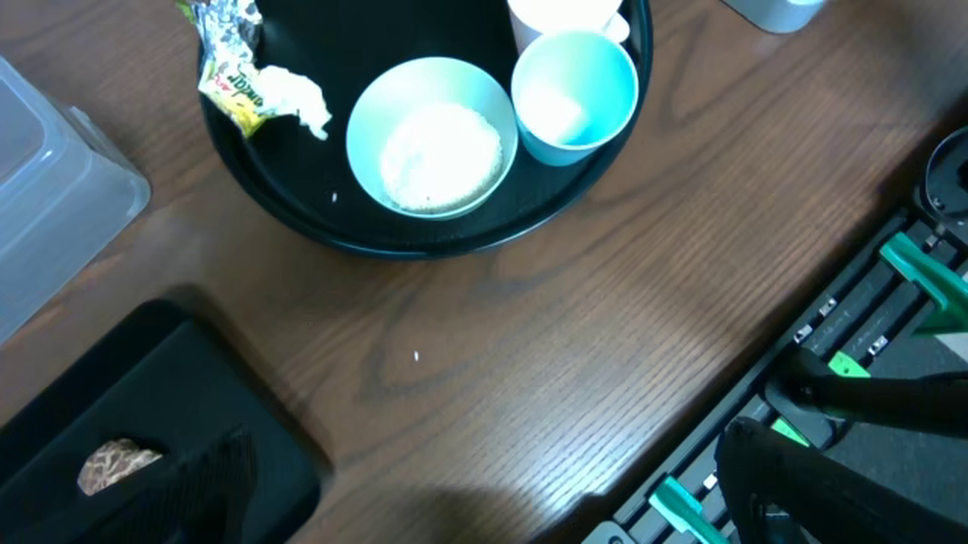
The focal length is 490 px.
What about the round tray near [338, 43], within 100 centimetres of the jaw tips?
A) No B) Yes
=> B
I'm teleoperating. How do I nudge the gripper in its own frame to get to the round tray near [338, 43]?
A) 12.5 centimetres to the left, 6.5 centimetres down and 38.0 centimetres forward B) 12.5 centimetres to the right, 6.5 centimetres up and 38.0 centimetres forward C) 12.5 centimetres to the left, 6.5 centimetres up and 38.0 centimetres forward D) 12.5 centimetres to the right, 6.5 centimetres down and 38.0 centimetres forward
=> C
